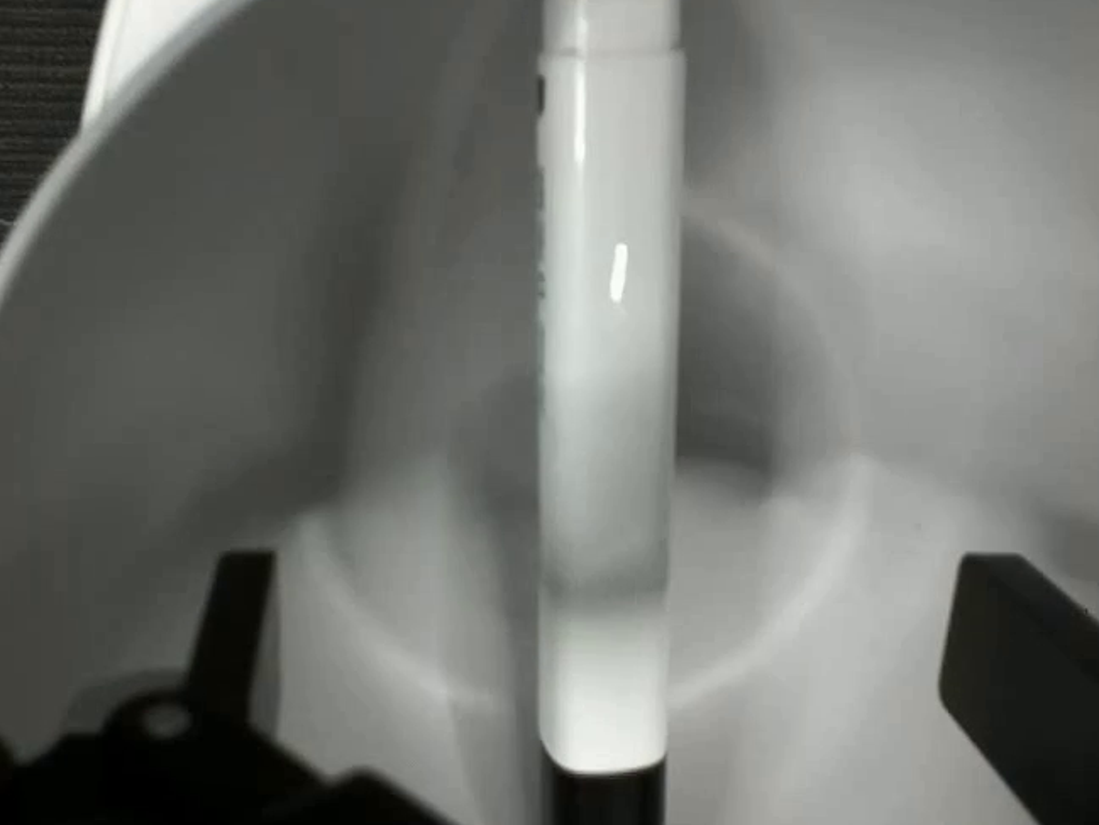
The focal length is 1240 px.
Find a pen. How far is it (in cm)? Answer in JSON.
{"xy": [607, 390], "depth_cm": 17.1}
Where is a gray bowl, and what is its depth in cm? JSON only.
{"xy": [1077, 185], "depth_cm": 16.0}
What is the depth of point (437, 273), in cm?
19.1
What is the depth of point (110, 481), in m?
0.165
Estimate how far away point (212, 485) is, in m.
0.186
